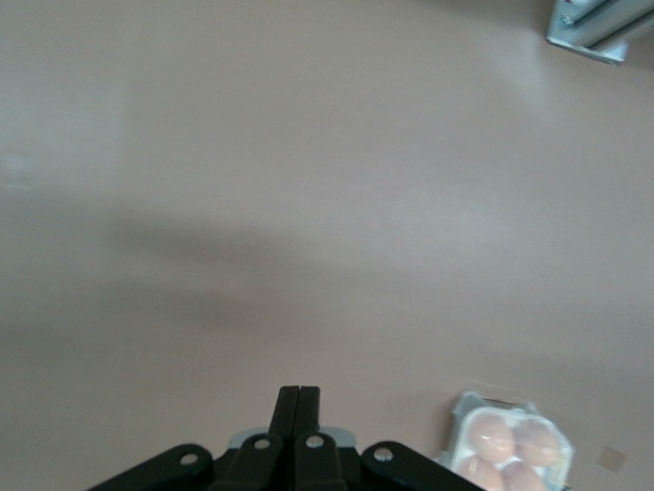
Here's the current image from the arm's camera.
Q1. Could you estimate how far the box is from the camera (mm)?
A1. 394 mm

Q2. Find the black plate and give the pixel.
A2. I don't see the black plate anywhere in the frame.

